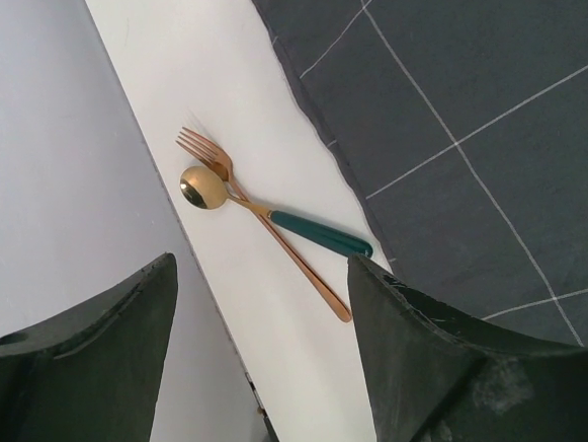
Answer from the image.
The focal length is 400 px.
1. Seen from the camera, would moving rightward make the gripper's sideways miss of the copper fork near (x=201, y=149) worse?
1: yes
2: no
1
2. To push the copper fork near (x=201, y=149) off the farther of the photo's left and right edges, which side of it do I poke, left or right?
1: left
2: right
1
